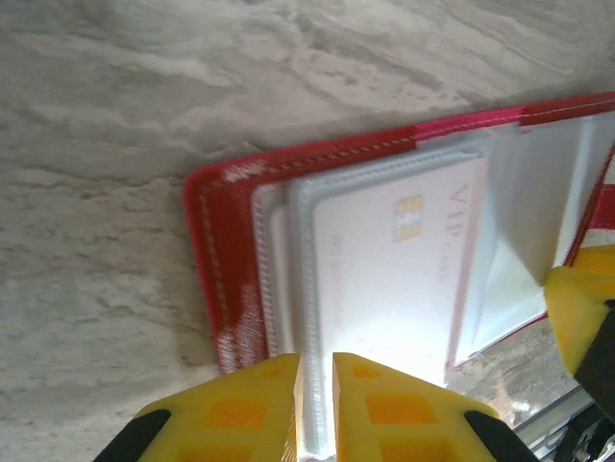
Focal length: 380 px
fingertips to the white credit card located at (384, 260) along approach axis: 0.8 in.
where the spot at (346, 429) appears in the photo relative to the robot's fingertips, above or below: Below.
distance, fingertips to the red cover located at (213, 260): 1.5 in.
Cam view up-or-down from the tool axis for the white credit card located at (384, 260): Up.
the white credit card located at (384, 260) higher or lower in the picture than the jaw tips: Higher.
